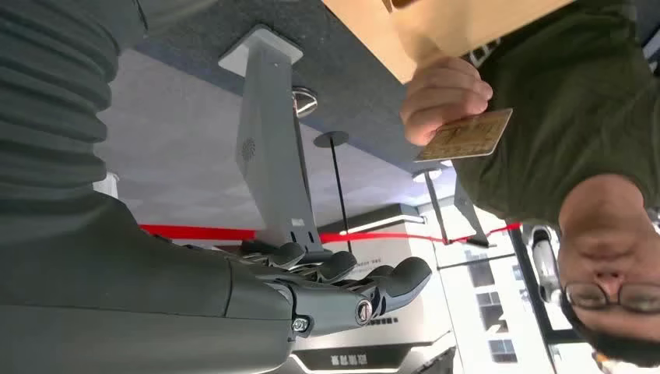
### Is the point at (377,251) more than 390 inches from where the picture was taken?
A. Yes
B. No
B.

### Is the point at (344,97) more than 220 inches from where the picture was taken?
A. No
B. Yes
A.

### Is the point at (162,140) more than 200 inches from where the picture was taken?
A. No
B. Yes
A.

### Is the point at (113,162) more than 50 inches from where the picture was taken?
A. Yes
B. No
A.

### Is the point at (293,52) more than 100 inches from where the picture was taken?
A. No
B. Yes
A.

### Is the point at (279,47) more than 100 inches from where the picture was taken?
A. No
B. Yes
A.

